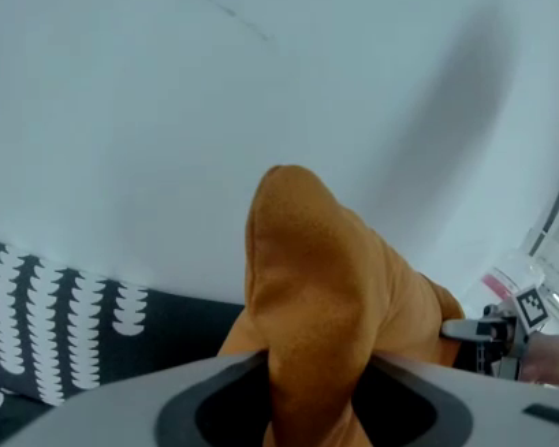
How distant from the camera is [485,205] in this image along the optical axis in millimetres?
510

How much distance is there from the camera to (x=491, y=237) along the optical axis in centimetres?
70.4

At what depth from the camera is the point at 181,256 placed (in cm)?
29.1

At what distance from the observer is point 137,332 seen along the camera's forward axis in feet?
0.824

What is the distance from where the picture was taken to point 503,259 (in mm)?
632

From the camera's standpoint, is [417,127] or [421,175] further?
[421,175]

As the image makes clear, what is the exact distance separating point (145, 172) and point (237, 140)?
0.110m

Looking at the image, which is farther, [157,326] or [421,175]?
[421,175]

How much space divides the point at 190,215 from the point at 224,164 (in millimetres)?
79

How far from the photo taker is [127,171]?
213mm

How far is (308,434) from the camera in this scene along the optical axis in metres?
0.071

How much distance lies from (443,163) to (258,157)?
1.237ft

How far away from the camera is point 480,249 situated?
72.6 centimetres

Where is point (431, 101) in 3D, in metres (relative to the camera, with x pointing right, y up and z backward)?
(0.239, 0.211, -0.265)

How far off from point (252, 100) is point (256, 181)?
0.096 meters

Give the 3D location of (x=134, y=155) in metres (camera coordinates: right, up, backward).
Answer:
(-0.159, 0.078, -0.207)

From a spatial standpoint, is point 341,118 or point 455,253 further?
point 455,253

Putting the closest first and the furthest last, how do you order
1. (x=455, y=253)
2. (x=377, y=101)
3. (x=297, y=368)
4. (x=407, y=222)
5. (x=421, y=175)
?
(x=297, y=368), (x=377, y=101), (x=421, y=175), (x=407, y=222), (x=455, y=253)

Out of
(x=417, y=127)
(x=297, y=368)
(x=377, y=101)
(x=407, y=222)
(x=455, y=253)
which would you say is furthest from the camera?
(x=455, y=253)

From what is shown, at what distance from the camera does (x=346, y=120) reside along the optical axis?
25.6 centimetres

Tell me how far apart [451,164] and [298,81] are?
14.88 inches

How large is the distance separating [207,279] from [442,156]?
0.501m

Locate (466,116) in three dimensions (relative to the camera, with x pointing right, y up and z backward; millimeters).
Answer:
(361, 232, -296)
